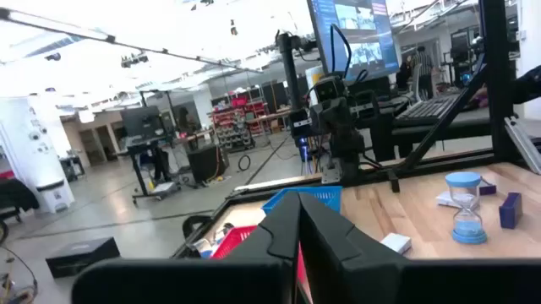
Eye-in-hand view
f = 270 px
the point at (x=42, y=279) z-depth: 2.118m.
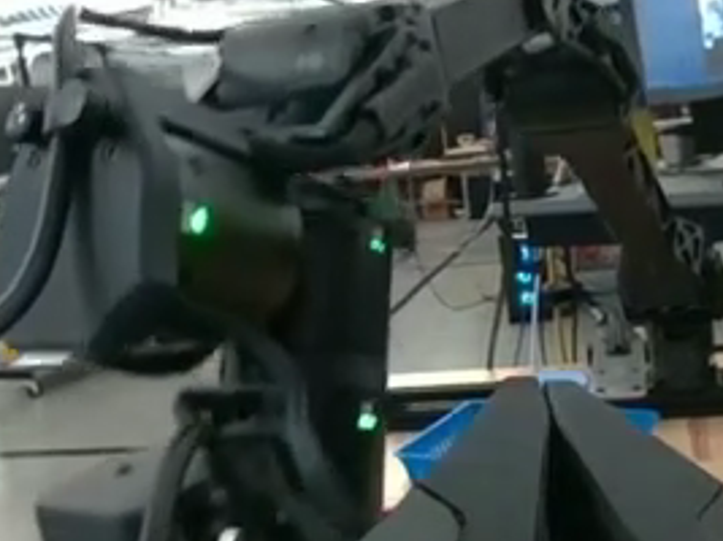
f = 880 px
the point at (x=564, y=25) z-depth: 0.467m.
